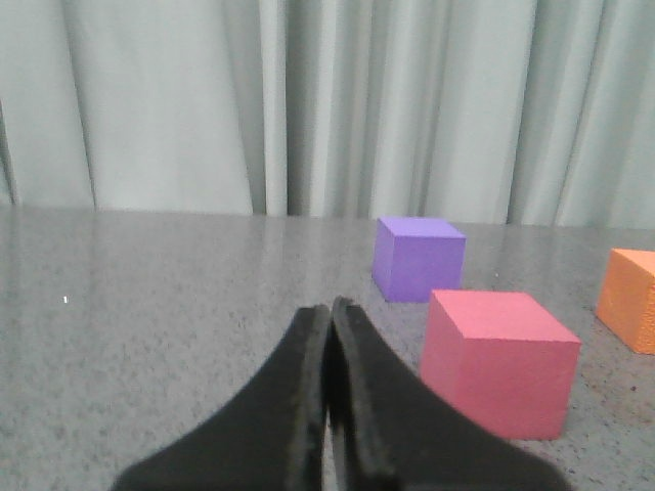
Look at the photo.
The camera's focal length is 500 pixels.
1. Give the depth of the spot at <611, 89> relative to the camera. Answer in a sentence.
It's about 66.5cm away.
2. Could you estimate how far the spot at <54, 282> is from the camera? Answer in a sentence.
The depth is 41.4cm.
3. The spot at <470, 274> is how far from the spot at <83, 392>? Tell me briefly.
Just about 35.2cm.
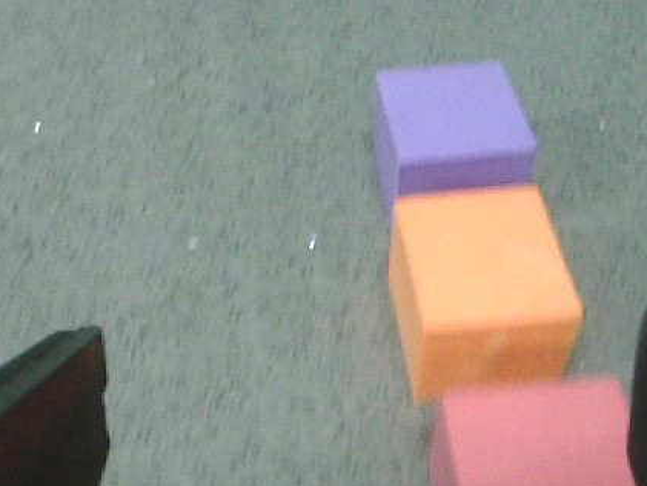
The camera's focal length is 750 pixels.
4. Give the depth of the spot at <189, 417> relative to the camera. Answer in a sentence.
It's about 30.9cm away.
5. Could you estimate how far the spot at <177, 174> is from the camera? Answer in a sentence.
The depth is 39.3cm.
6. The spot at <177, 174> is how far from the spot at <434, 140>? Tell me briefly.
Just about 14.3cm.
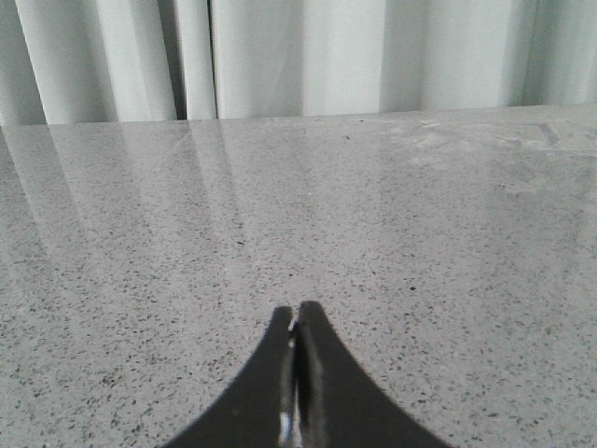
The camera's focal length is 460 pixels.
7. Give the depth of the spot at <366, 170> relative to the camera. Answer in a sentence.
It's about 45.2cm away.
8. Could you estimate how far the spot at <327, 372> is from the camera? Answer in a sentence.
The depth is 8.1cm.
9. The spot at <199, 182> is how far from the spot at <366, 170>? Tell me briefly.
Just about 16.4cm.
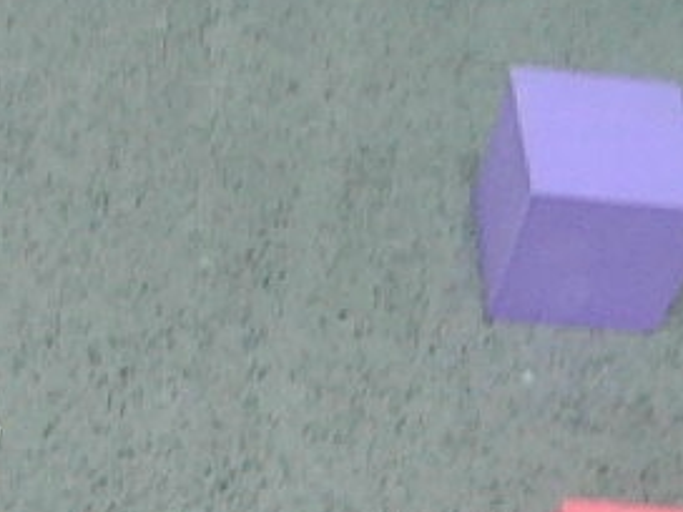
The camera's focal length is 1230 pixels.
10. Give the depth of the spot at <639, 287> relative to the camera. Answer in a sentence.
It's about 39.9cm away.
11. Could you estimate how far the spot at <254, 475> is from the camera? Answer in a sentence.
The depth is 35.6cm.
12. The spot at <483, 48> is how far from the spot at <264, 53>? Tell me briefly.
Just about 9.2cm.
